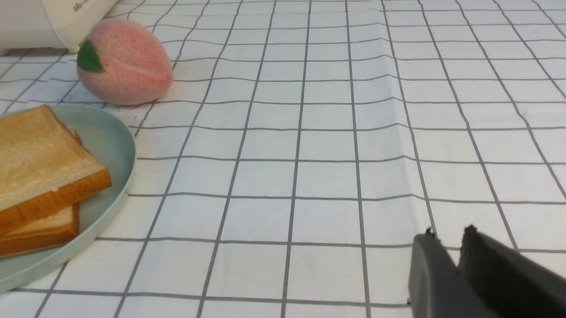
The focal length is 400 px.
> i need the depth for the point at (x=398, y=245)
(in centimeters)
25.8 centimeters
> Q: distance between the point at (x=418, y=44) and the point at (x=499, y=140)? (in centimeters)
16.8 centimeters
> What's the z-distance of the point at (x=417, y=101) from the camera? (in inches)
14.6 inches
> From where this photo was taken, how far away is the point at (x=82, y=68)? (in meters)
0.341 meters
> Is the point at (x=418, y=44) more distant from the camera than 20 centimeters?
yes
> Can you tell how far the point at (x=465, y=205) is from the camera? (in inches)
11.0 inches
